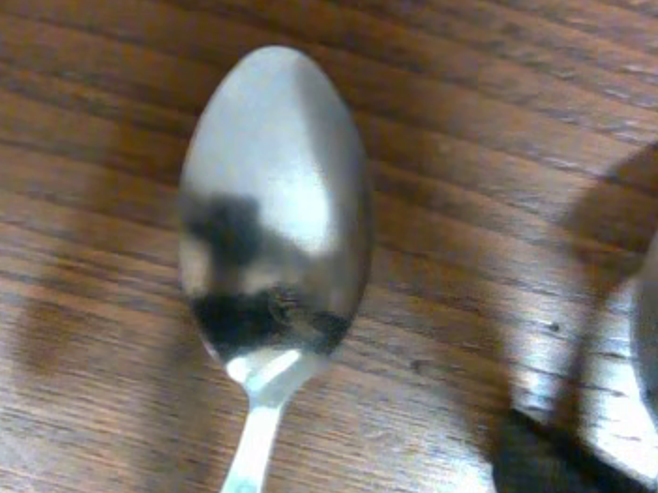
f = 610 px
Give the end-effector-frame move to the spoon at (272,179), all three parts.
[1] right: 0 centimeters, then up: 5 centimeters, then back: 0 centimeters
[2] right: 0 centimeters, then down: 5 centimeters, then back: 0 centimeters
[1]
